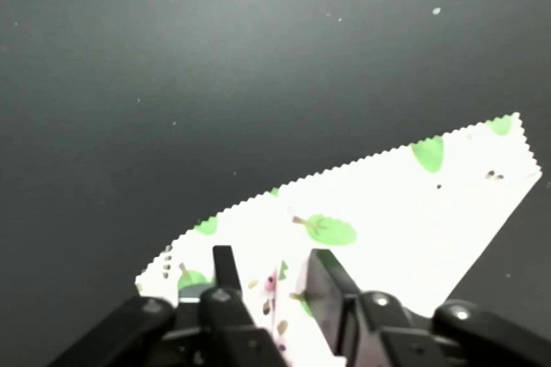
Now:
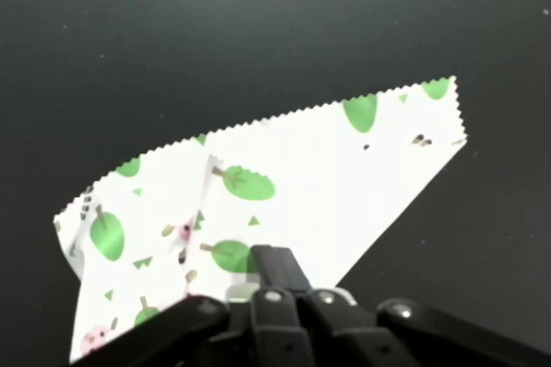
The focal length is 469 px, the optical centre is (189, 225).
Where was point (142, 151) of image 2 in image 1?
[219, 210]
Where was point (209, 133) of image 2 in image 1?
[282, 186]
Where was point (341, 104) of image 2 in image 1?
[409, 147]
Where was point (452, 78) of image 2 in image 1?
[516, 115]
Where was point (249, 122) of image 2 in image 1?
[320, 172]
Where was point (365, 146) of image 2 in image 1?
[438, 186]
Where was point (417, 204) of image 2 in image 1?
[498, 238]
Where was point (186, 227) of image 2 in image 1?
[271, 278]
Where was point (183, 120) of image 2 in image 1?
[255, 176]
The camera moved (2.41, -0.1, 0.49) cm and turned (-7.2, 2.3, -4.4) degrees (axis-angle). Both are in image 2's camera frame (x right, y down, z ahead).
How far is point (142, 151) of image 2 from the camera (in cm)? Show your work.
Match in image 1: (219, 210)
Lens distortion: small
Corrected for the turn = (219, 210) rotated by (7.2, -2.3, 4.4) degrees = (204, 152)
Disparity in x = 204 - 142 = 62 px
Pixels from centre = 204 - 189 = 15 px
Depth = (focal length × move right - pixels from centre × move ahead) / disparity = (469 × 2.41 - 15 × 0.49) / 62 = (1130.29 - 7.35) / 62 = 1122.94 / 62 = 18.1 cm
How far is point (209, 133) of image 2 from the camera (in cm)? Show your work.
Match in image 1: (282, 186)
Lens distortion: small
Corrected for the turn = (282, 186) rotated by (7.2, -2.3, 4.4) degrees = (269, 133)
Disparity in x = 269 - 209 = 60 px
Pixels from centre = 269 - 189 = 80 px
Depth = (focal length × move right - pixels from centre × move ahead) / disparity = (469 × 2.41 - 80 × 0.49) / 60 = (1130.29 - 39.2) / 60 = 1091.09 / 60 = 18.2 cm
